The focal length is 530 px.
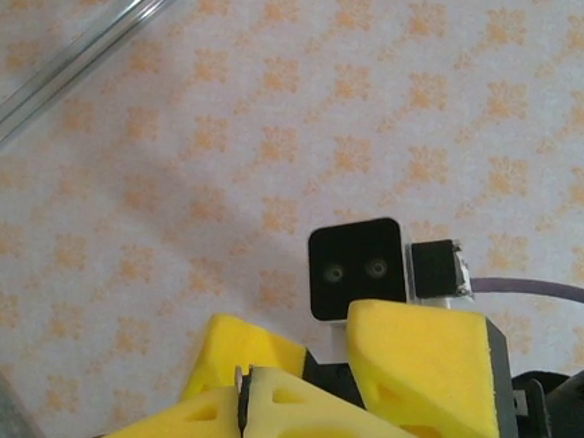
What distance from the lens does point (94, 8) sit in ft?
2.152

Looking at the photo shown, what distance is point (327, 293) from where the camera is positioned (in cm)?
22.8

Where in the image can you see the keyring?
[245, 380]

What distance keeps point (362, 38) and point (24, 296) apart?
0.568 metres

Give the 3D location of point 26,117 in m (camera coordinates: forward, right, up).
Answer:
(0.686, -0.363, 0.139)

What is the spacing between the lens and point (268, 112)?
0.694 metres

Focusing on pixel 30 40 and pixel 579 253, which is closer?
pixel 30 40

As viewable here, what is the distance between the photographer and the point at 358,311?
0.122 m

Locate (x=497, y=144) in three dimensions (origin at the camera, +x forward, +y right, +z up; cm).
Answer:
(67.7, 25.1, 9.3)

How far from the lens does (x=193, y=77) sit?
27.54 inches

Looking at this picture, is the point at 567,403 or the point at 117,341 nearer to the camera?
the point at 567,403

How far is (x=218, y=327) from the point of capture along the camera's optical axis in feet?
0.461

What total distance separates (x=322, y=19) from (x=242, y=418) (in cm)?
69.0

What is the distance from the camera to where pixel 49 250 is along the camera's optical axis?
27.18 inches

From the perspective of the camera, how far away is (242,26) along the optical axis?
2.305ft

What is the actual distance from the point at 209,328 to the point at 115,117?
62.3cm

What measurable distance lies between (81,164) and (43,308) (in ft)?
0.661

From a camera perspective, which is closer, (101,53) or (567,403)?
(567,403)
